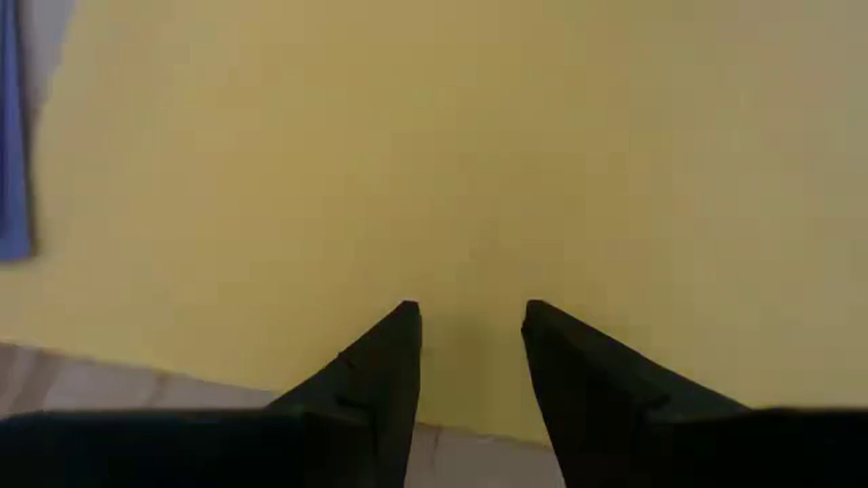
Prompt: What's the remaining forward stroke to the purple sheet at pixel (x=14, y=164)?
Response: 33 millimetres

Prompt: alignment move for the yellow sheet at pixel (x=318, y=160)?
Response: 47 millimetres to the left, then 35 millimetres up

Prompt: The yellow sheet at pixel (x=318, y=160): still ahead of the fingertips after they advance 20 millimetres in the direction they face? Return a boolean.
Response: True

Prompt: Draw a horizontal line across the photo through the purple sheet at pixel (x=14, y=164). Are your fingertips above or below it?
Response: Below

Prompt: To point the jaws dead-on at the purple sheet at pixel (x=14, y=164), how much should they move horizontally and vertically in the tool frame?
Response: 136 millimetres to the left, then 34 millimetres up

